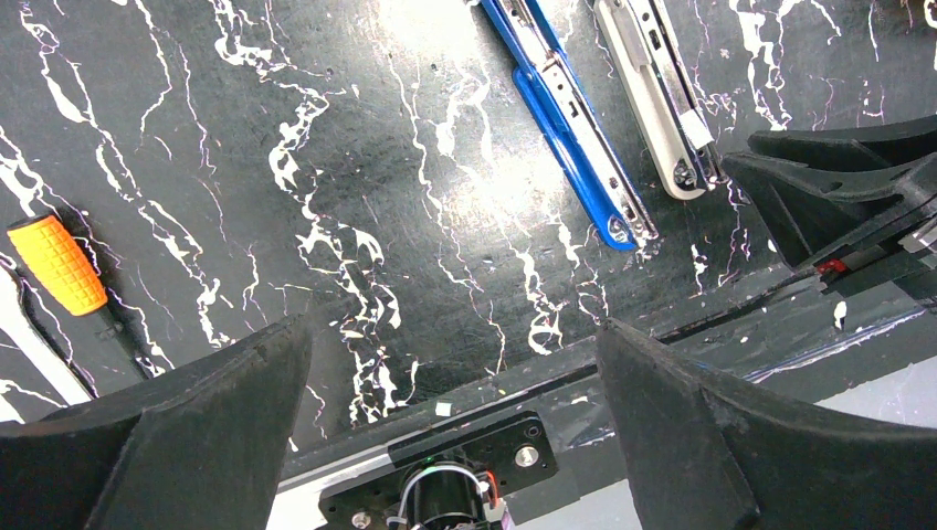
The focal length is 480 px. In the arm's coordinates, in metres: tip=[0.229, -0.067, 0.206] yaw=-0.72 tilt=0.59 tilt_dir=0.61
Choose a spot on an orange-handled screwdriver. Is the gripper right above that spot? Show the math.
Orange-handled screwdriver: pixel (53, 256)
Where the gripper would land: (412, 211)
Error right in the image ≈ -0.217 m
Error up in the image ≈ -0.018 m
Image right, in the arm's axes = (cos(yaw), sin(yaw)) = (cos(-0.72), sin(-0.72)) = (0.752, -0.659)
Image up, in the arm's axes = (-sin(yaw), cos(yaw)) = (0.659, 0.752)
Move = error right × image right + error up × image up = -0.217 × (0.752, -0.659) + (-0.018) × (0.659, 0.752) = (-0.175, 0.129) m
Target = tip + move = (0.229, -0.067) + (-0.175, 0.129) = (0.054, 0.062) m
Distance to move = √((-0.175)² + 0.129²) = 0.217 m
Lined up (within 0.02 m)? 0.217 ≥ 0.02, so no
